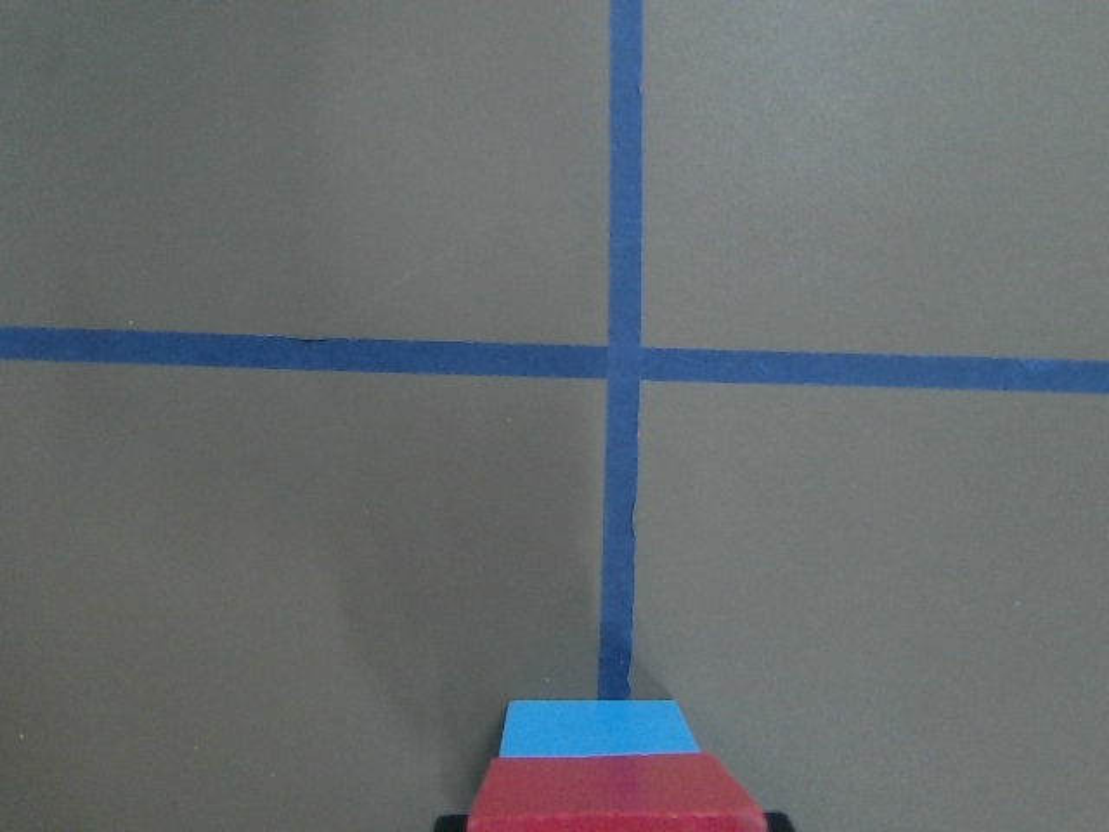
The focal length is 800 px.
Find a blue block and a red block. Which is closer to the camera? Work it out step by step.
Blue block: pixel (541, 727), depth ≈ 21.6 cm
Red block: pixel (645, 793), depth ≈ 15.4 cm
Comparison: 15.4 < 21.6
Answer: red block
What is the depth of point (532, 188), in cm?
24.3
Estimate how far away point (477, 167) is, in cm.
24.3
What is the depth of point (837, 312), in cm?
24.3
